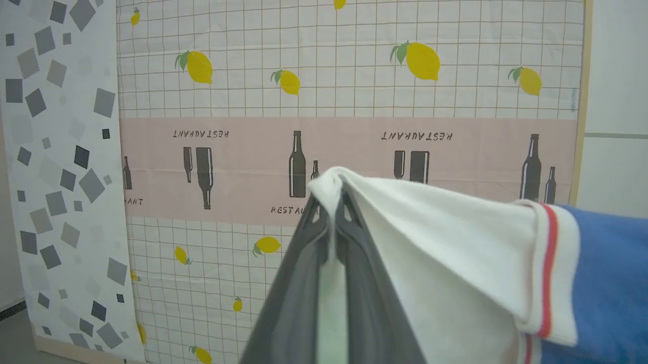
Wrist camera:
Between the surface at <142, 211> and the surface at <322, 64>, the nearer to the camera turns out to be the surface at <322, 64>.
The segment joining the surface at <162, 69> and the screen at <355, 91> has a length of 54.6 cm.
The estimated depth of the screen at <355, 91> from the camera is 62.6 cm.
